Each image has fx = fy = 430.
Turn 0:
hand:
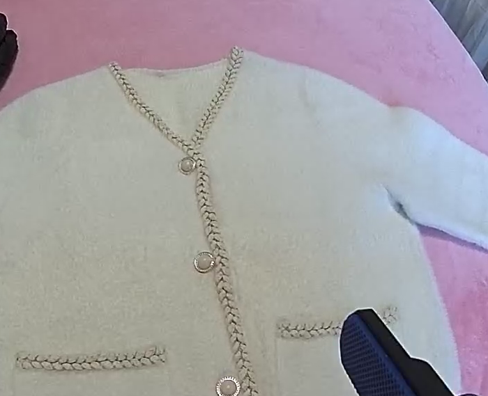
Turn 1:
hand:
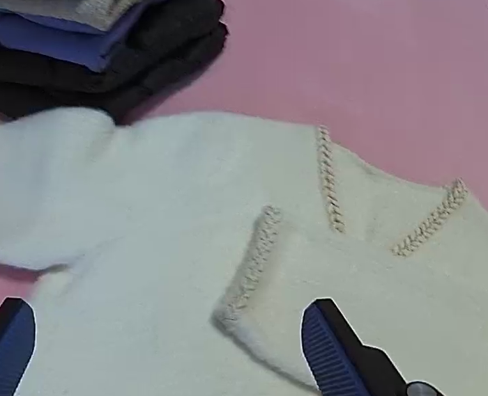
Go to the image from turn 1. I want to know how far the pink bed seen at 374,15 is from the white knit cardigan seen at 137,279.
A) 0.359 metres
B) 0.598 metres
B

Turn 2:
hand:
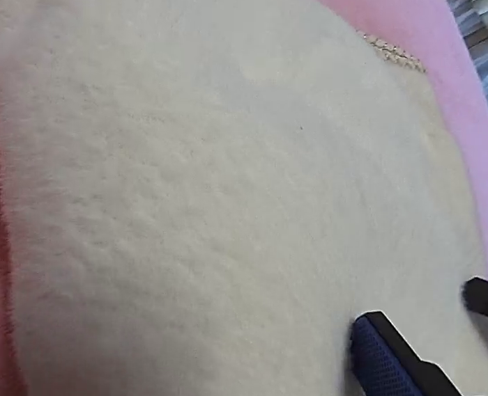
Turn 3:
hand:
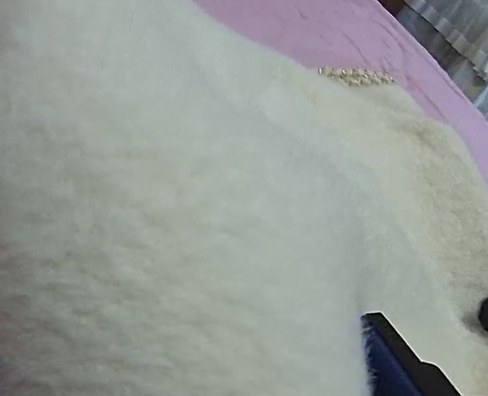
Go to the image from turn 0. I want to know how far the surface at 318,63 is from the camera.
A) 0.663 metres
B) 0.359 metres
A

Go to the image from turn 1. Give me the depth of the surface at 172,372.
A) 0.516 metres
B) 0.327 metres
B

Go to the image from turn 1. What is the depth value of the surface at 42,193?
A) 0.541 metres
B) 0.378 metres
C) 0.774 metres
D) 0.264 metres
B

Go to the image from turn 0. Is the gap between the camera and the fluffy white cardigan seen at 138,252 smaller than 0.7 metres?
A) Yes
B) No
A

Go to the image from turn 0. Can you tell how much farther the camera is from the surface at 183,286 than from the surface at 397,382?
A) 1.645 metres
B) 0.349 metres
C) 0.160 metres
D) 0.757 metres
B

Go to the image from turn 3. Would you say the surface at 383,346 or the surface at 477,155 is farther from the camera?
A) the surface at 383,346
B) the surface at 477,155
B

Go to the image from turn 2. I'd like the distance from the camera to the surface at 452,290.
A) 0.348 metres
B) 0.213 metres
B

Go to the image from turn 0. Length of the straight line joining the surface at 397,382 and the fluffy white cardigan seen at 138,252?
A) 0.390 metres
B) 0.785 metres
A

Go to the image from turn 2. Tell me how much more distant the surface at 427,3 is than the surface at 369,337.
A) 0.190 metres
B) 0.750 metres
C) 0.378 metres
C

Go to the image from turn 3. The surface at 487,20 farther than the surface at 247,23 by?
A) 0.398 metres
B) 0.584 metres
B

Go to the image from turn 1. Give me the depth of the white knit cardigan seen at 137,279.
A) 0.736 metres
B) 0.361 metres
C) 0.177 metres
B

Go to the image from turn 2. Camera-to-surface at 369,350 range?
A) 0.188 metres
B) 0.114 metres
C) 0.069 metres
B

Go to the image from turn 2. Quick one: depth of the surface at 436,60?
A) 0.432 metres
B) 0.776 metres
A

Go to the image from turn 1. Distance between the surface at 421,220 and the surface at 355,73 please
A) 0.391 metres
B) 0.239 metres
B

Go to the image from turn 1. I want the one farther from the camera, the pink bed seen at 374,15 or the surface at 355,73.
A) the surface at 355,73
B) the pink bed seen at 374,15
B

